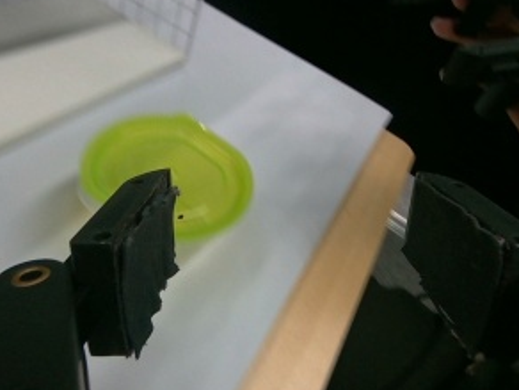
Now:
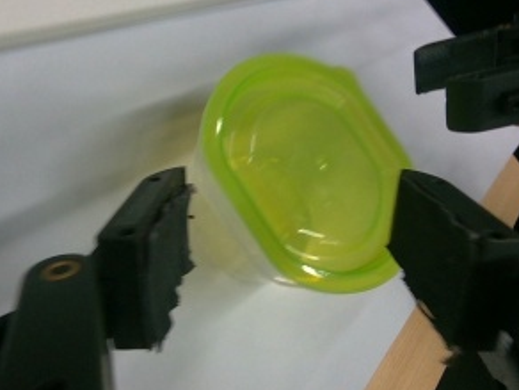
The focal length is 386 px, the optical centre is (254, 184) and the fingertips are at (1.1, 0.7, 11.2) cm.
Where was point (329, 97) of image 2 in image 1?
[172, 134]
